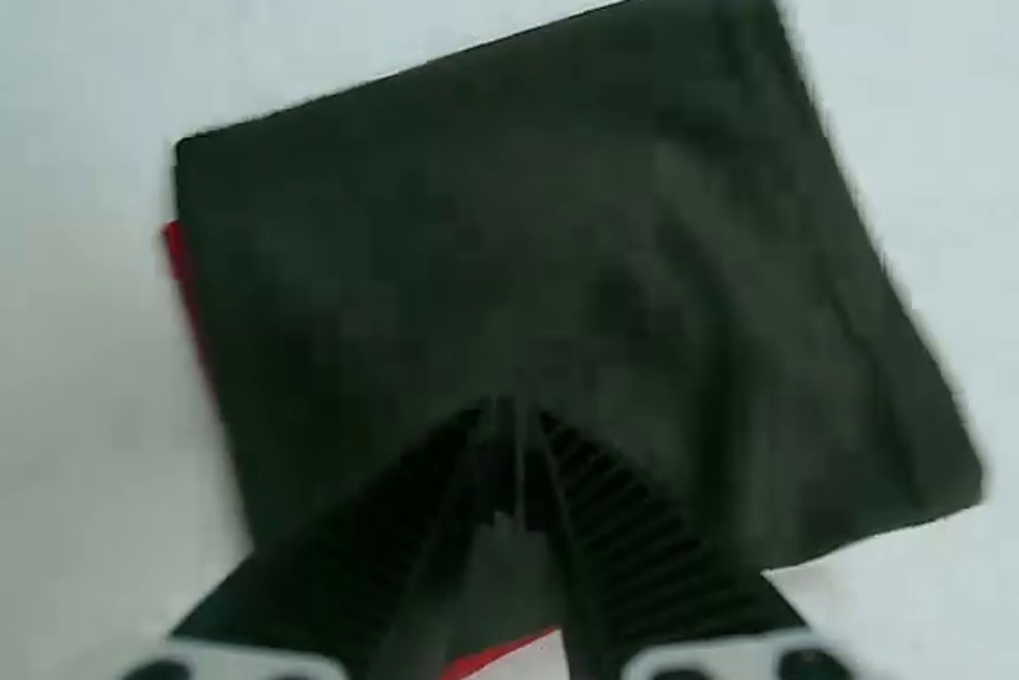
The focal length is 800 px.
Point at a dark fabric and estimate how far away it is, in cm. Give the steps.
Location: (589, 218)
Edge pixels: (228, 432), (865, 233)
Apparent size = sqrt((865 - 228)^2 + (432 - 233)^2) = 667 px
Actual size ≈ 19.5 cm
Distance = focal length * actual size / apparent size = 800 * 19.5 / 667 = 23.4 cm
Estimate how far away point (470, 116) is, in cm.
24.2
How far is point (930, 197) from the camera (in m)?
0.25
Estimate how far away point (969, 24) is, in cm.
25.9
